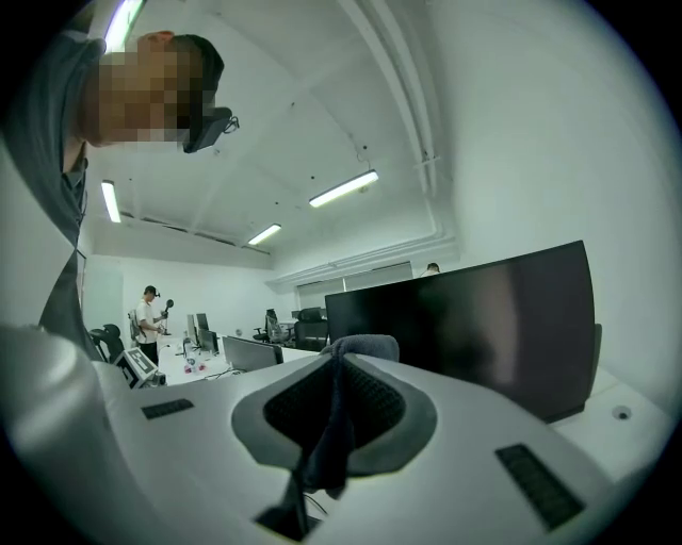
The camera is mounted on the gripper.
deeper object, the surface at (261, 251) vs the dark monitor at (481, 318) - The surface at (261, 251)
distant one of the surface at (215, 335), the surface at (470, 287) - The surface at (215, 335)
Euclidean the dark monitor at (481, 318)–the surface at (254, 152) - 298 centimetres
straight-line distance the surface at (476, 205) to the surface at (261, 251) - 550 centimetres
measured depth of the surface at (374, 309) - 35 centimetres
